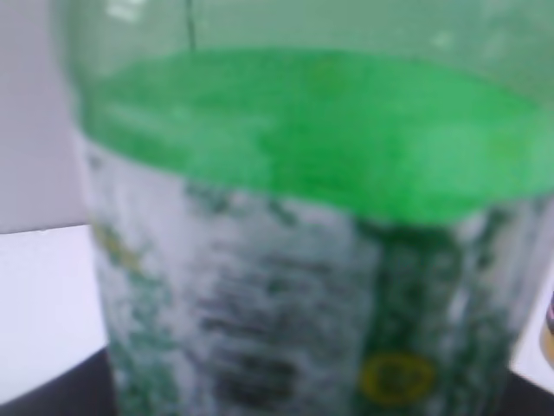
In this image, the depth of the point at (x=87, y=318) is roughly 219 mm.
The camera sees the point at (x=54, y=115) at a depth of 293 mm.
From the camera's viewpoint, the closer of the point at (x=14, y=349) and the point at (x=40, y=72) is the point at (x=14, y=349).
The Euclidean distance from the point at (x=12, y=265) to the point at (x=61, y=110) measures 107 mm.
